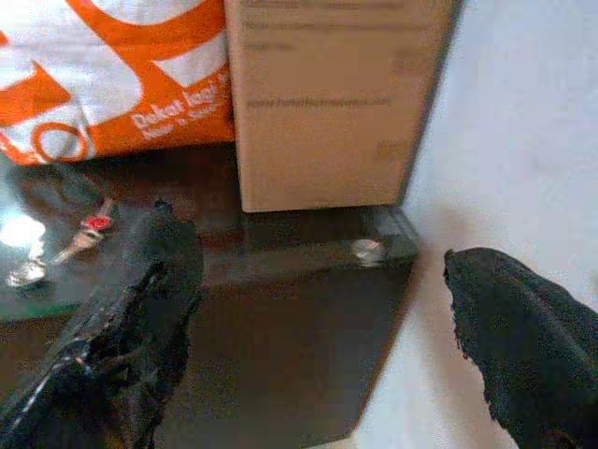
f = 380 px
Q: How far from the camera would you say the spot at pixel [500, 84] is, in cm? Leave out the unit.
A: 28.3
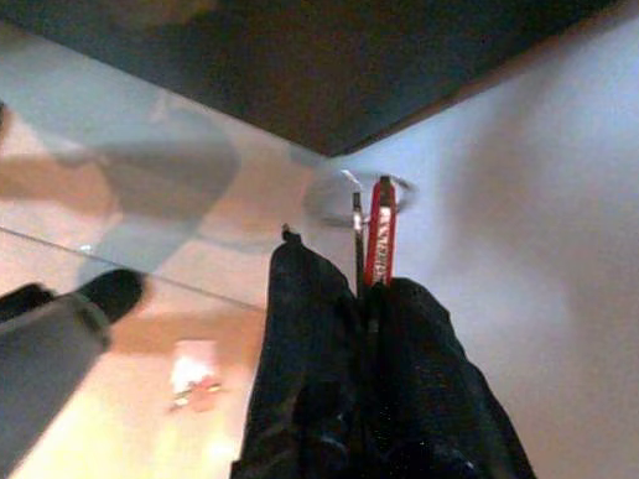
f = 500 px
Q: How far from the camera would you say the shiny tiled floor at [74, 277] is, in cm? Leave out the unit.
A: 64.4
